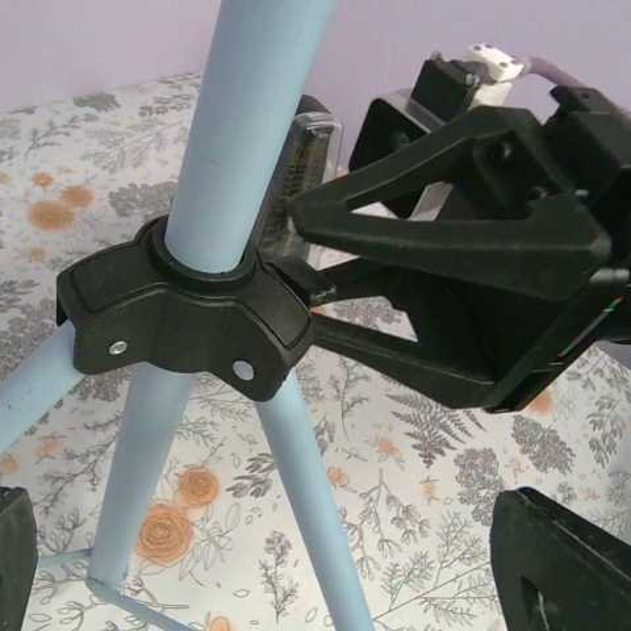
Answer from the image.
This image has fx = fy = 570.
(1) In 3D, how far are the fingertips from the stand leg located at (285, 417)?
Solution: 5.8 centimeters
